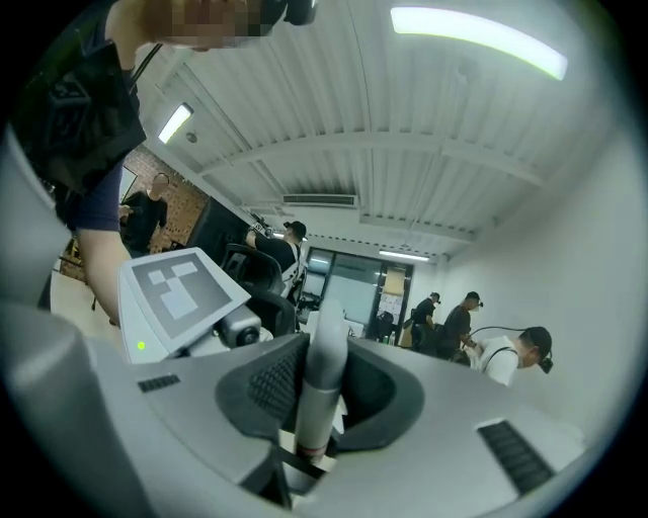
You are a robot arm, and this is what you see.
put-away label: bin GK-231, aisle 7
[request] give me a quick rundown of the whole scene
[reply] Fisheye view from a grey gripper in a white room with a ribbed ceiling and strip lights. Someone is close by at upper left, with other people further back on the left and along the right wall, several in dark caps. There's a glass door or partition at the far end.
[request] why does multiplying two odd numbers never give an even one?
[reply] An even product needs a factor of 2, and neither odd number has one.
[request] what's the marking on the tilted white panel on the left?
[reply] pale blocky squares on grey, like a fiducial tag
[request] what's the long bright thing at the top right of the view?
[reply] a ceiling light
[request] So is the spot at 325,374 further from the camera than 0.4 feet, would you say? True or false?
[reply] False
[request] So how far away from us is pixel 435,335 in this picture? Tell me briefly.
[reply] The distance between the lens and pixel 435,335 is 3.2 feet.
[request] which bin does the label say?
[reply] GK-231
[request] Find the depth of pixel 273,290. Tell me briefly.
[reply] From the lens, pixel 273,290 is about 2.0 feet away.
